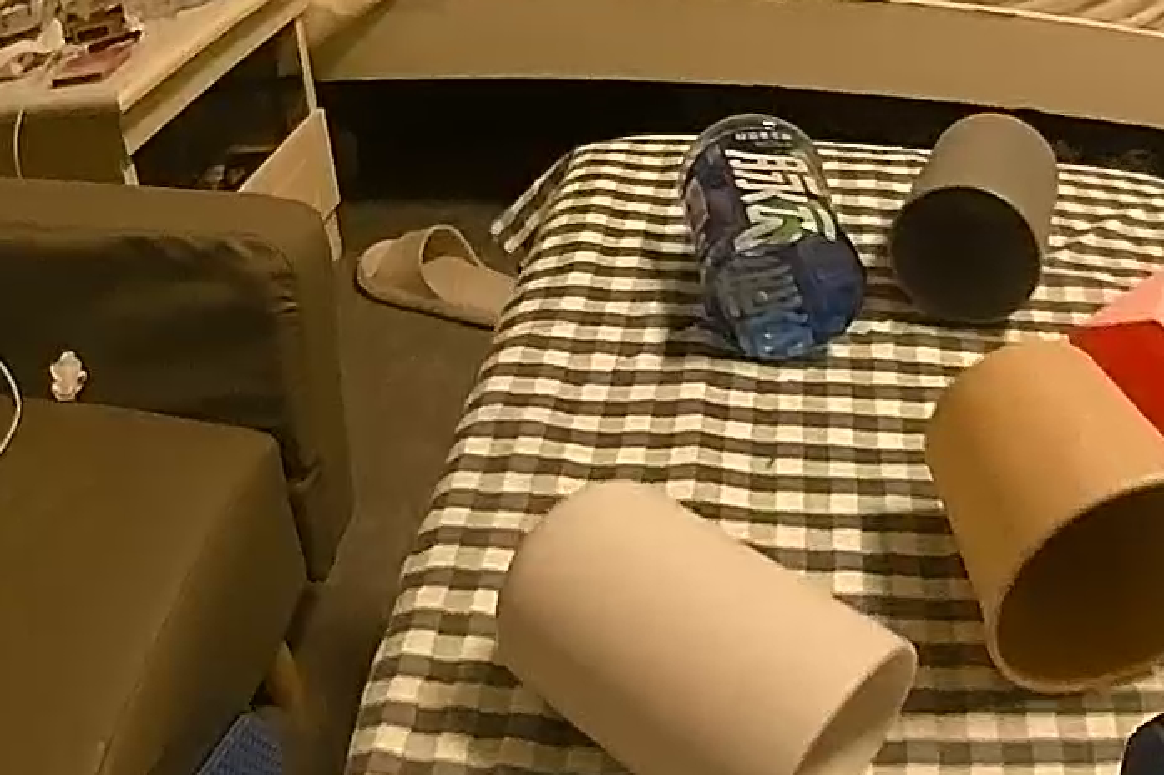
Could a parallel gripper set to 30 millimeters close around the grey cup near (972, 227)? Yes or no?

No.

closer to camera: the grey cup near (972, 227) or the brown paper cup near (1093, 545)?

The brown paper cup.

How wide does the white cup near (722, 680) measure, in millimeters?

~64 millimeters.

